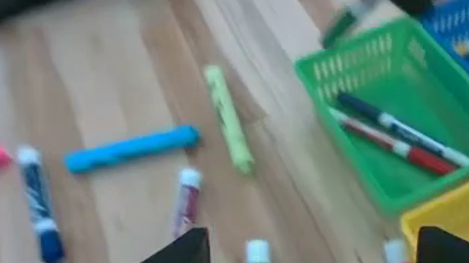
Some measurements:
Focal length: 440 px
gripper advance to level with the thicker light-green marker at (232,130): 28.0 cm
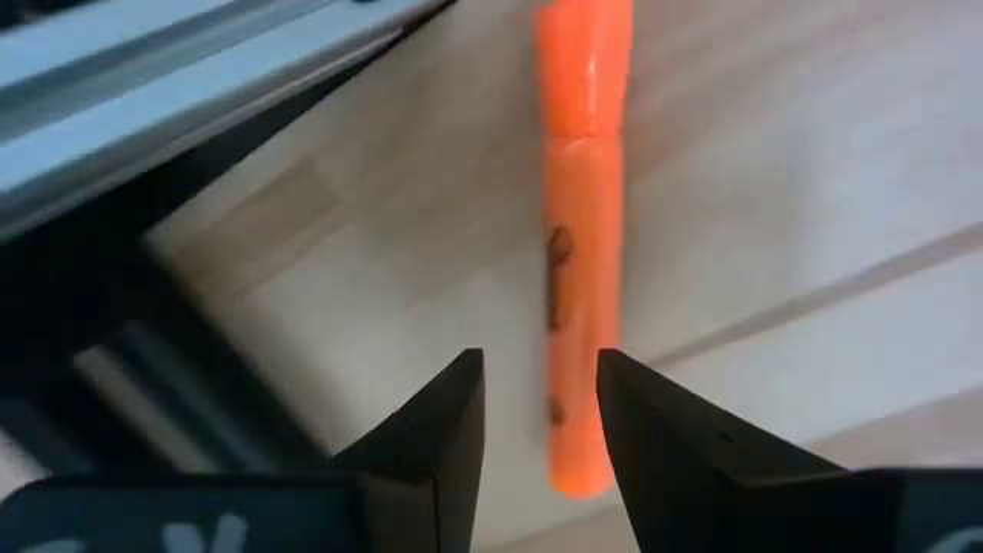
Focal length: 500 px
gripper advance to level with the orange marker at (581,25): 1.0 cm
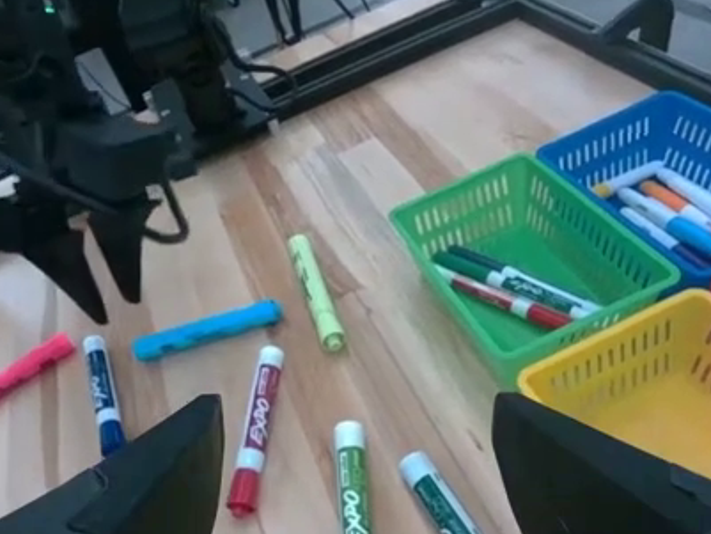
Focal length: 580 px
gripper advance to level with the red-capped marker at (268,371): 26.6 cm
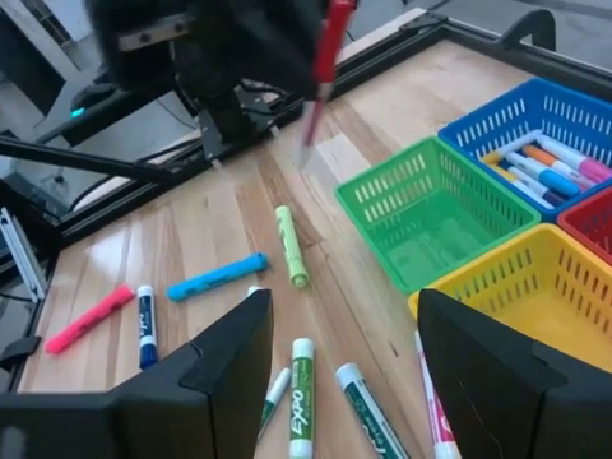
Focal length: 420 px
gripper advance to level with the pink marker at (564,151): 27.7 cm
